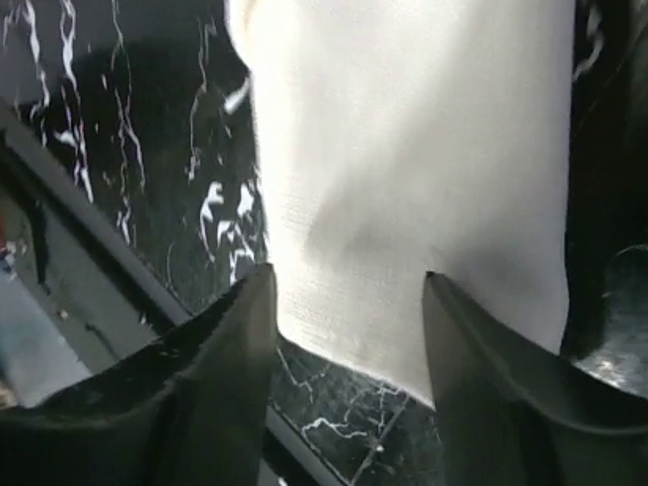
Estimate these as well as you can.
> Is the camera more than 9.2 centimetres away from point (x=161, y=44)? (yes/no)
Yes.
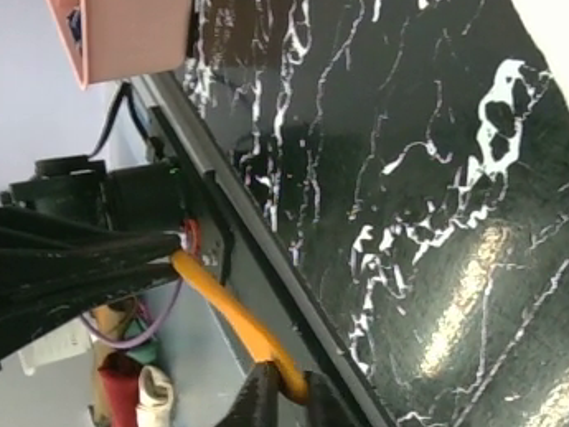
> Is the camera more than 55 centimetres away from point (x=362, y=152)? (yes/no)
No.
